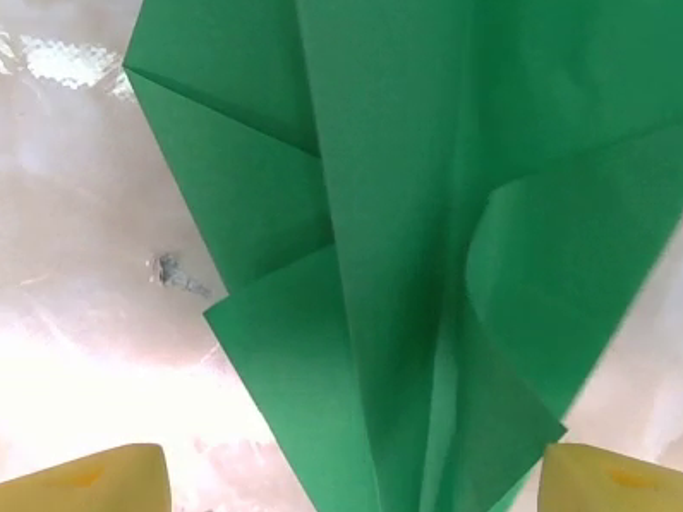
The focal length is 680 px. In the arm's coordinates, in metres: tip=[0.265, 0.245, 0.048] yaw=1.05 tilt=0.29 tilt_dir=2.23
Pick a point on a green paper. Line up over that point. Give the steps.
Green paper: pixel (525, 2)
Where the gripper would land: (340, 402)
Error right in the picture ≈ 0.032 m
Error up in the picture ≈ 0.067 m
Picture right, in the arm's axes = (cos(yaw), sin(yaw)) = (cos(1.05), sin(1.05)) = (0.498, 0.867)
Picture up, in the arm's axes = (-sin(yaw), cos(yaw)) = (-0.867, 0.498)
Move = error right × picture right + error up × picture up = 0.032 × (0.498, 0.867) + 0.067 × (-0.867, 0.498) = (-0.042, 0.061) m
New position = tip + move = (0.265, 0.245) + (-0.042, 0.061) = (0.223, 0.306) m
Distance to move = √((-0.042)² + 0.061²) = 0.074 m
Lined up before moving (within 0.02 m)? 0.074 ≥ 0.02, so no
